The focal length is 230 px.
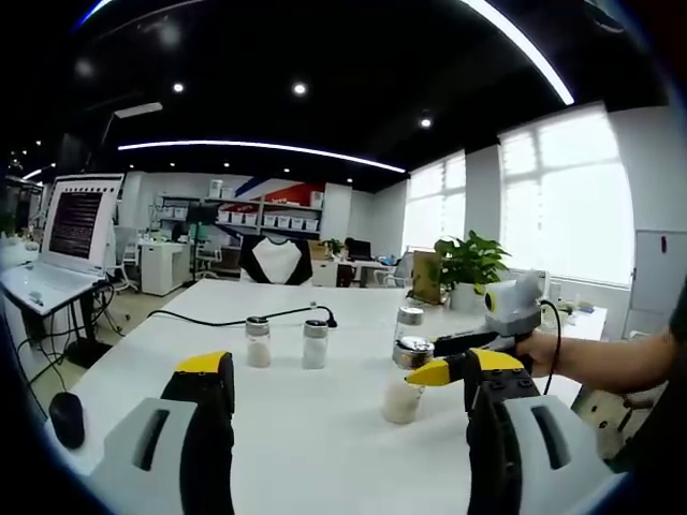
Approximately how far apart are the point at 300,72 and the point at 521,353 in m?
2.926

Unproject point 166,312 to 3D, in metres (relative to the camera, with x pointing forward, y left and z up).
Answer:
(0.453, 0.509, -0.160)

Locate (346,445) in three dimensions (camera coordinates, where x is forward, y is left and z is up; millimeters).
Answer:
(197, 6, -227)

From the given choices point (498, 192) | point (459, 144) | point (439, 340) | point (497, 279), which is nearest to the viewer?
point (439, 340)

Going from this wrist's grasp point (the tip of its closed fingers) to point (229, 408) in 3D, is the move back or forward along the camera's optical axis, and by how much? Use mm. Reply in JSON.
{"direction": "back", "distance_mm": 55}

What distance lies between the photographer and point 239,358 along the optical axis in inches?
14.30

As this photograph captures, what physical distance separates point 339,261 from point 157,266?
2.633 m

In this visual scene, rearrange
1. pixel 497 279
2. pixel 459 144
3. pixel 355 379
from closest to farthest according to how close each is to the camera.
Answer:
pixel 355 379 → pixel 497 279 → pixel 459 144

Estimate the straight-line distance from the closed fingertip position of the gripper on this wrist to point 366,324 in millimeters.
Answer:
578

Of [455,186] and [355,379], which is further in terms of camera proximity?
[455,186]

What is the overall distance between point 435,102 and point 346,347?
294.2cm

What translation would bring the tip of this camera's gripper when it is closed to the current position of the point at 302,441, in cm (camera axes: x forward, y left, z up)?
(7.1, 5.6, -17.2)

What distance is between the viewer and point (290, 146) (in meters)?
3.239

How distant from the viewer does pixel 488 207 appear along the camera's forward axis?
7.941ft

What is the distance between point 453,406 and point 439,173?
3.869 m

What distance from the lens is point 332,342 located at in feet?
1.687

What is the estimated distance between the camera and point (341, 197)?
17.539ft

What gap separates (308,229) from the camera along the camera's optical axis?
5.036m

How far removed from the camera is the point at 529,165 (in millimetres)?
1824

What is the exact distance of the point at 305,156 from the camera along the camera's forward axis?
444.9 cm

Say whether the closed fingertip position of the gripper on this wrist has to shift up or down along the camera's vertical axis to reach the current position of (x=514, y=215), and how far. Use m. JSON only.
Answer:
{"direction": "up", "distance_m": 0.511}

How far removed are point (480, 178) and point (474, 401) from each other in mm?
3182

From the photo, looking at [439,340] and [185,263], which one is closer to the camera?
[439,340]

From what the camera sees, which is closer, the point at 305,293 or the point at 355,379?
the point at 355,379

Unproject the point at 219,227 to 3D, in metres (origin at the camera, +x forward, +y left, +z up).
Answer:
(4.451, 2.971, 0.608)

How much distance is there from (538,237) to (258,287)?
101.34 inches

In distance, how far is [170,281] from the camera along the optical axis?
2531 millimetres
